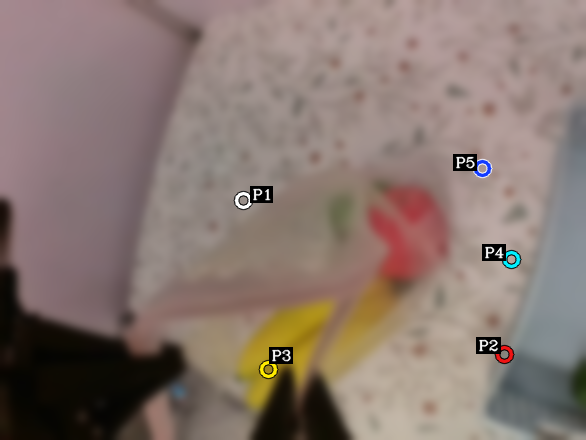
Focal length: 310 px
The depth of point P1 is 48 cm.
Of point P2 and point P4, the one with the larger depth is point P4.
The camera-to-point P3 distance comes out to 22 cm.
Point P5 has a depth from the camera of 30 cm.
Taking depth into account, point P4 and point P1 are 38 cm apart.
